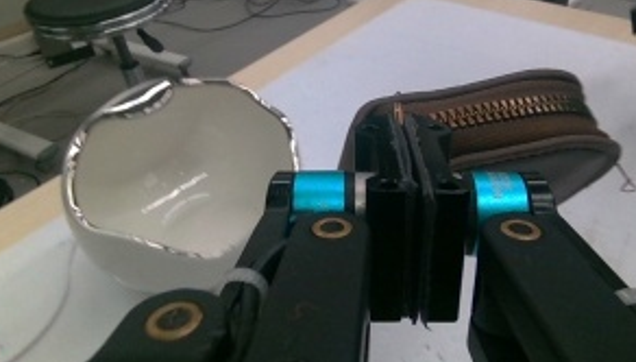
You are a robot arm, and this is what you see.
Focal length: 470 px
Measured from the camera, the point at [347, 110] is 46.9 cm away.
The depth of the pouch at [504, 136] is 15.5 cm.
From the lens, the bowl at [181, 177] is about 34.1 cm away.
The image puts the point at [53, 173] at a depth of 148.7 cm.
From the camera's viewpoint, the closer of the point at [175, 251] and the point at [231, 9] is the point at [175, 251].
distance from the bowl at [181, 177] to the point at [53, 173] is roughly 134.2 cm
Of the point at [469, 127] and the point at [194, 131], the one sitting further away is the point at [194, 131].
